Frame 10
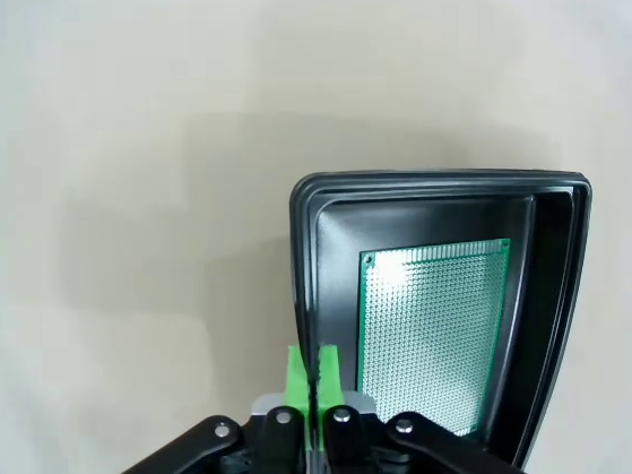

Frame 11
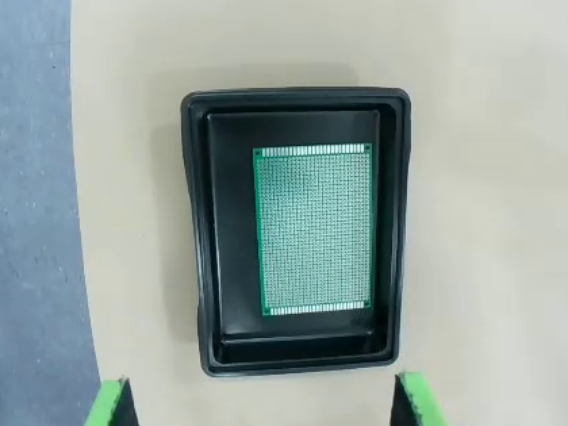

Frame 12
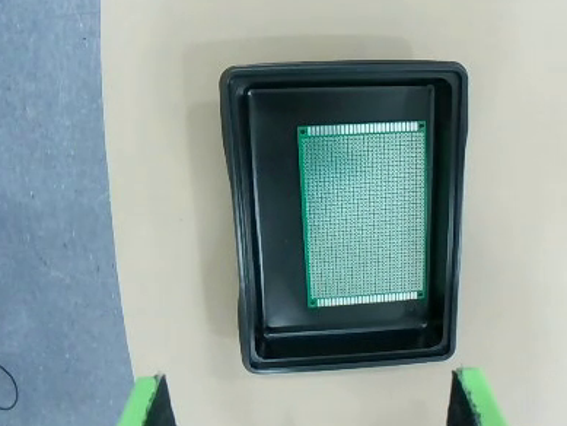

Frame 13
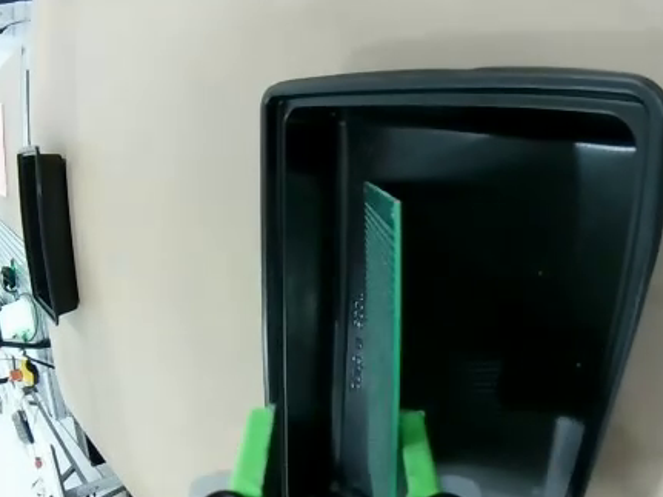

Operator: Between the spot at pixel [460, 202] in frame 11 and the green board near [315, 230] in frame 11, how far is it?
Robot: 0.109 m
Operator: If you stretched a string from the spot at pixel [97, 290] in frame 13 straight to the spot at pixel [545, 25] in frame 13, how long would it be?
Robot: 0.456 m
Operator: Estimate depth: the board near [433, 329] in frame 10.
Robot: 0.173 m
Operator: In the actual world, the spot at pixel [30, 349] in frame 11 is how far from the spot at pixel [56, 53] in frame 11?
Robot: 0.829 m
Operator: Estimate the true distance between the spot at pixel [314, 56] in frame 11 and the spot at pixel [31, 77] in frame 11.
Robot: 1.030 m
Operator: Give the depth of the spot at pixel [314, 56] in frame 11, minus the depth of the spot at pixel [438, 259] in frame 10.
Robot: 0.142 m
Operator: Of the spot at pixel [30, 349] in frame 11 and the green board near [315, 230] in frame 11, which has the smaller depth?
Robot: the green board near [315, 230] in frame 11
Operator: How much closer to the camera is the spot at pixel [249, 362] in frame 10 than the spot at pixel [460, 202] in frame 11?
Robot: 0.149 m
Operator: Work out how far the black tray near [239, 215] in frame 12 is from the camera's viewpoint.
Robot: 0.295 m
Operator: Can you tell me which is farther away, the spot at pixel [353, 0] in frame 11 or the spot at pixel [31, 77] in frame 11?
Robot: the spot at pixel [31, 77] in frame 11
